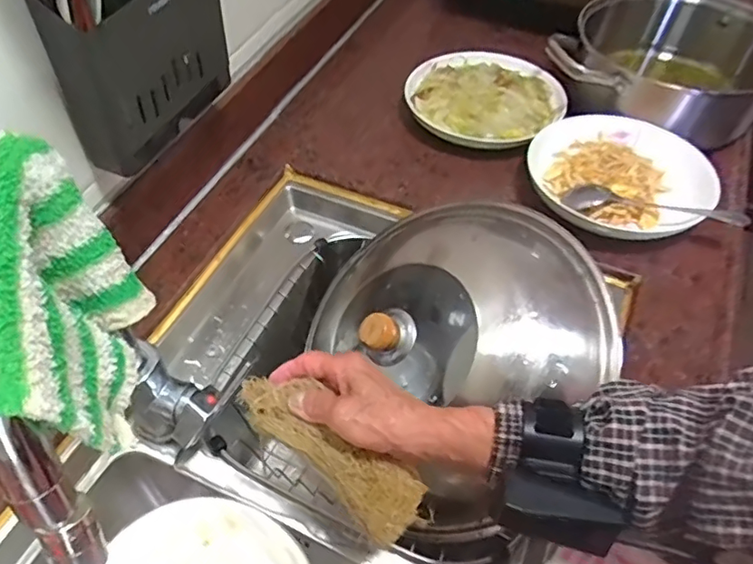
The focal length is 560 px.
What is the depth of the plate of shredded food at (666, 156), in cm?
65.1
